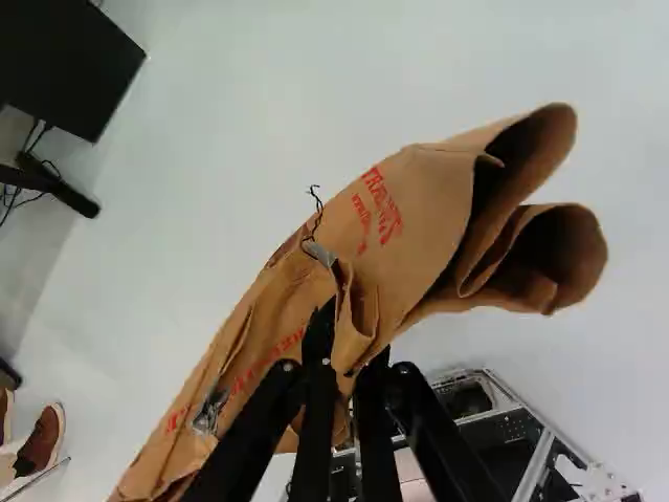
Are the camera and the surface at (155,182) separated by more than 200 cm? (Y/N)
N.
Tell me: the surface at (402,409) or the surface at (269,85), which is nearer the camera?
surface at (402,409)
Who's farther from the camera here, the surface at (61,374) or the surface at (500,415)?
surface at (61,374)
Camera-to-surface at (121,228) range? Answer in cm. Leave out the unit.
105.6
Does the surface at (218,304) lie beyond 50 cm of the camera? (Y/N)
Y.
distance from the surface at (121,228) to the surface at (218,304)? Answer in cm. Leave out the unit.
53.4
